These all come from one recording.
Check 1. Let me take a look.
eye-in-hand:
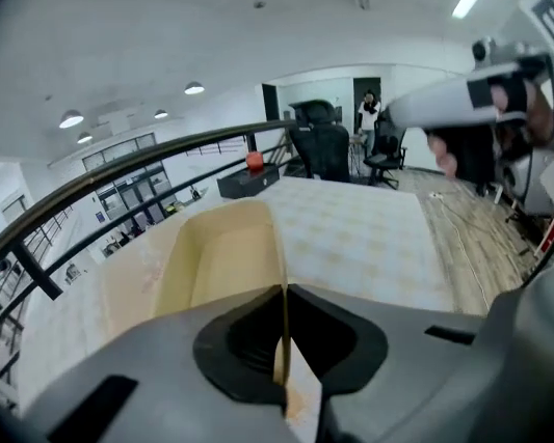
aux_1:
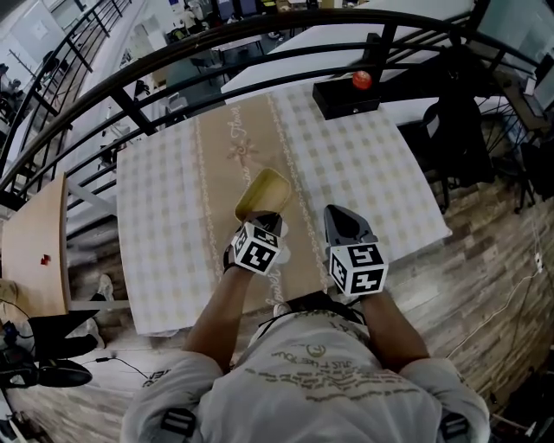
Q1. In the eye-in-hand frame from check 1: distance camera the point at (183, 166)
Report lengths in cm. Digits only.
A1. 667.8

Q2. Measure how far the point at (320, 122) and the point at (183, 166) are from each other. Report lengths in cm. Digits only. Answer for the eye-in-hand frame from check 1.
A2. 783.2

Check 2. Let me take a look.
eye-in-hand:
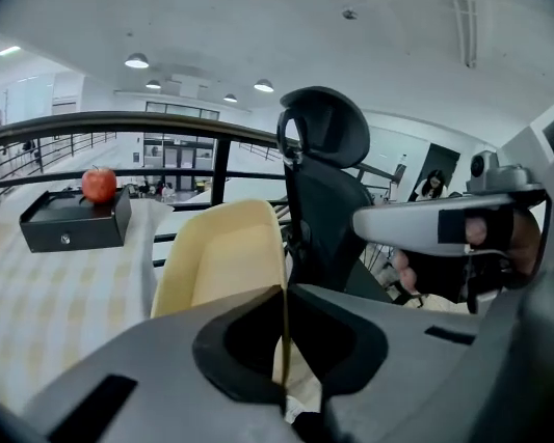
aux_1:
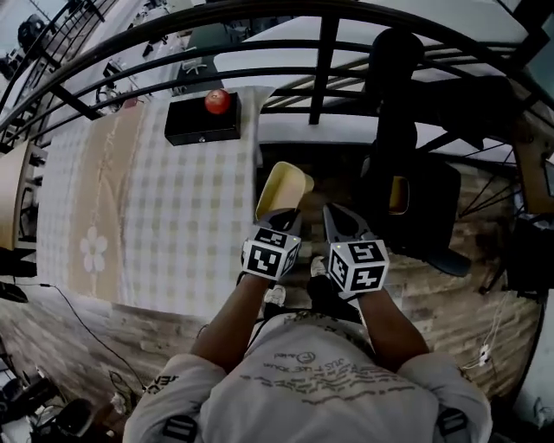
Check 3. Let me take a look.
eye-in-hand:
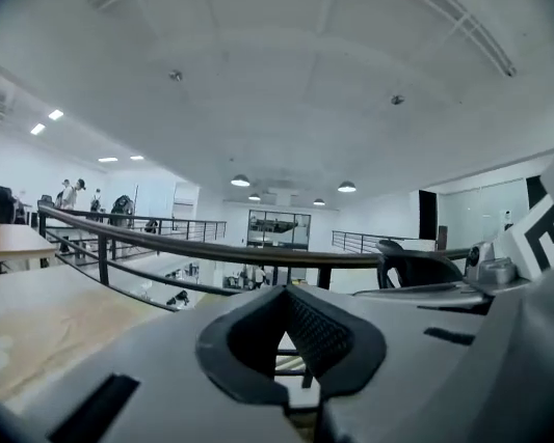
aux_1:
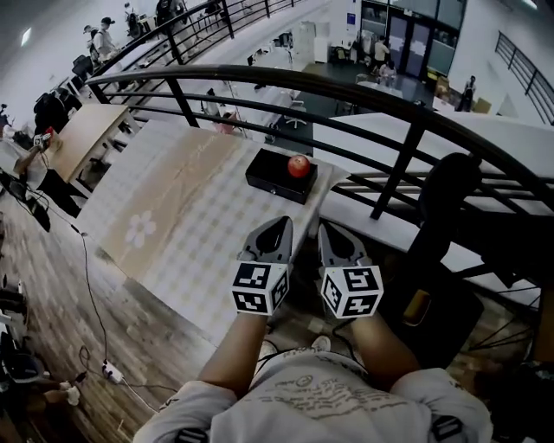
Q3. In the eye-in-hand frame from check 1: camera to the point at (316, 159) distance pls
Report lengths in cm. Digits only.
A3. 108.1

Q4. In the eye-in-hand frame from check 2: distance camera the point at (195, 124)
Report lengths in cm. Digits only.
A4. 51.6

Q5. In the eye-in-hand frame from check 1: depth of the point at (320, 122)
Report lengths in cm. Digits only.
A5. 81.1

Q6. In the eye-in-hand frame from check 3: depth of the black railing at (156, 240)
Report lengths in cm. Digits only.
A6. 72.3

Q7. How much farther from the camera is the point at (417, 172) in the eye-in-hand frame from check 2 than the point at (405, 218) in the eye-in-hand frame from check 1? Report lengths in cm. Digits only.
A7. 280.5

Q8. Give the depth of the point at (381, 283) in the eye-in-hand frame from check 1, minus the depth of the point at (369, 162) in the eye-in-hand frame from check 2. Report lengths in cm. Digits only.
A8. -393.1

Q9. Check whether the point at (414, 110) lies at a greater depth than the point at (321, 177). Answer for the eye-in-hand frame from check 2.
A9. yes

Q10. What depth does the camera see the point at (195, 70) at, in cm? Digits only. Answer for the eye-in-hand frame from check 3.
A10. 187.7

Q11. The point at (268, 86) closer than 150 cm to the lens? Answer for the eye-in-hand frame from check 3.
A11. no

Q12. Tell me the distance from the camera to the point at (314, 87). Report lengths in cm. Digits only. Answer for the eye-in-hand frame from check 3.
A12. 223.4

